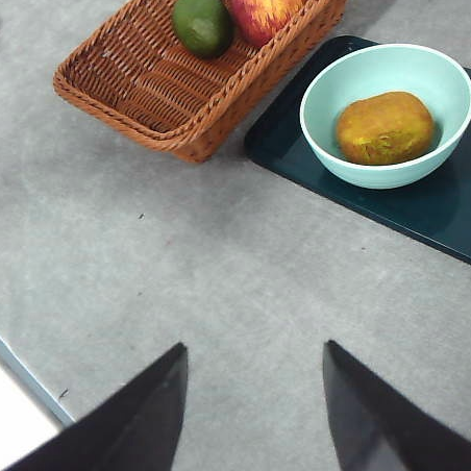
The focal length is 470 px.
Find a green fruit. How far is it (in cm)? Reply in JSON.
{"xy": [201, 23], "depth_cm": 45.1}
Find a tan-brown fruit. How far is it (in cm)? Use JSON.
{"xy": [386, 127], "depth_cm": 34.0}
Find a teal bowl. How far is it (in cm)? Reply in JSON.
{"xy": [370, 69], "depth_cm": 37.6}
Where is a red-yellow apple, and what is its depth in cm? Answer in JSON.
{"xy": [261, 11], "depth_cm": 42.1}
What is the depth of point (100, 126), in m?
0.497
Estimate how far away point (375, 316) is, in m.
0.324
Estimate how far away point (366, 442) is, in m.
0.087
